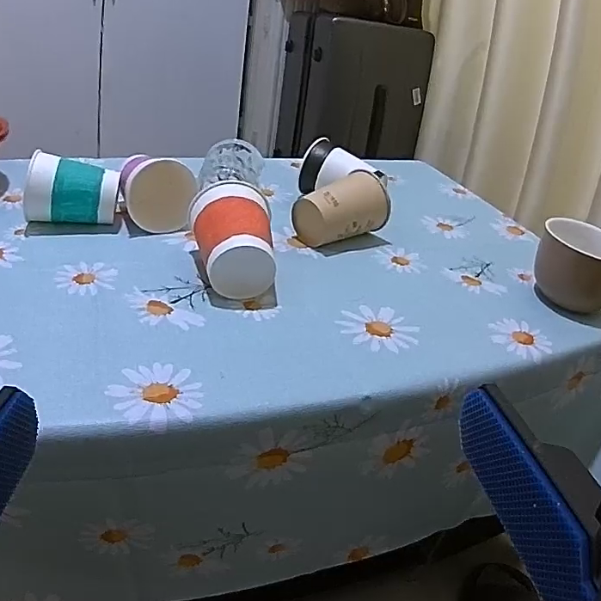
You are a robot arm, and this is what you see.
To widen the gap between the brown paper cup located at (x=352, y=206) and the orange-sleeved cup located at (x=232, y=233) by moving only the brown paper cup located at (x=352, y=206), should it be shoved right or left in the image?
=> right
To keep a tool well away from the brown paper cup located at (x=352, y=206), on which side of the orange-sleeved cup located at (x=232, y=233) should it wait, right or left in the image?
=> left
